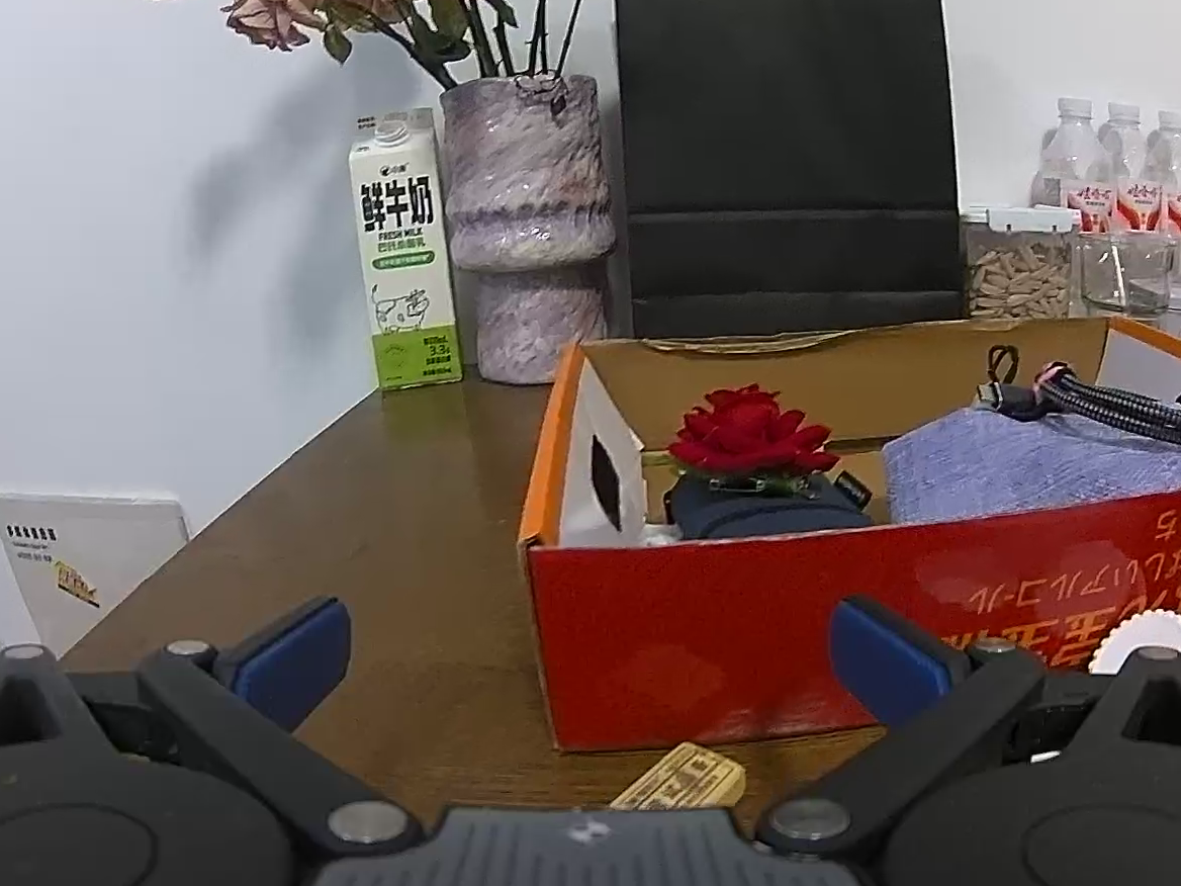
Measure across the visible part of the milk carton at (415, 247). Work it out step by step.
Physical size ≈ 7.1 cm
Edge pixels: (361, 254), (445, 244)
Size in pixels = √((445 - 361)² + (254 - 244)²) = 85 px
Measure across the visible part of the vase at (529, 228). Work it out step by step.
Physical size ≈ 13.0 cm
Edge pixels: (449, 239), (612, 218)
Size in pixels = √((612 - 449)² + (239 - 218)²) = 164 px
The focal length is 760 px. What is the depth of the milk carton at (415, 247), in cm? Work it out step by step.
Depth = focal length · physical size / size in pixels = 760 · 7.1 / 85 = 63.5 cm
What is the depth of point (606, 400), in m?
0.393
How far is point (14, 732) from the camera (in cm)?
6.8
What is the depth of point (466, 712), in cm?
23.1
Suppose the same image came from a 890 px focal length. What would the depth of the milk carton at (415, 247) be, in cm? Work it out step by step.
Depth = focal length · physical size / size in pixels = 890 · 7.1 / 85 = 74.3 cm
